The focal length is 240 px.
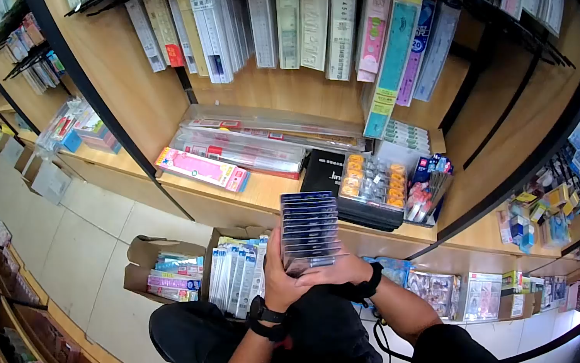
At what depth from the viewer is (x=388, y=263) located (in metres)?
0.83

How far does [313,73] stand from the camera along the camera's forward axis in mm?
581

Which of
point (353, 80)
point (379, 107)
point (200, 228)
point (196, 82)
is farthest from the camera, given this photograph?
point (200, 228)

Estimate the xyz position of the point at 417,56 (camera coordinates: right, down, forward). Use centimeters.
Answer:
(26.1, -24.2, 37.6)

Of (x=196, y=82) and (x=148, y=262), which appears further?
(x=148, y=262)

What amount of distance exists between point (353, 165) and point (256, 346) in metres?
0.47

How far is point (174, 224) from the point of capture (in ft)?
3.44

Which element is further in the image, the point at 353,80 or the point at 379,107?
the point at 353,80

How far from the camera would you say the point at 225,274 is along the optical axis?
2.449 ft

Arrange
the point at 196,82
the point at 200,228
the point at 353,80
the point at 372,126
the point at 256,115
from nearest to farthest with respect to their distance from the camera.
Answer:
the point at 372,126
the point at 353,80
the point at 196,82
the point at 256,115
the point at 200,228

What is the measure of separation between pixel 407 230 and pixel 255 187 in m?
0.45

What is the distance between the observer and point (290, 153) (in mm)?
684

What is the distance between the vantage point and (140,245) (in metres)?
0.79

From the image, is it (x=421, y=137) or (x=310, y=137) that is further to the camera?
(x=310, y=137)

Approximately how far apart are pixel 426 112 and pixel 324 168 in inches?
13.56

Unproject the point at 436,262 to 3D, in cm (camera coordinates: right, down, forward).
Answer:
(69.0, 36.9, 90.7)

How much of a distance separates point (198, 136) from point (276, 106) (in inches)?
10.62

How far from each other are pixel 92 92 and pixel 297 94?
0.56 m

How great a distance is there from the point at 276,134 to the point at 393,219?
0.42 meters

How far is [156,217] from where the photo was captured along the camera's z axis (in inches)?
40.82

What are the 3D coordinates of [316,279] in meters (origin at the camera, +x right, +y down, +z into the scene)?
(0.045, 0.150, 0.346)

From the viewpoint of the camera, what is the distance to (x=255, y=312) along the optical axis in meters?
0.38

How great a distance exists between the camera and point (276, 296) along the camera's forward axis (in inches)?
14.48
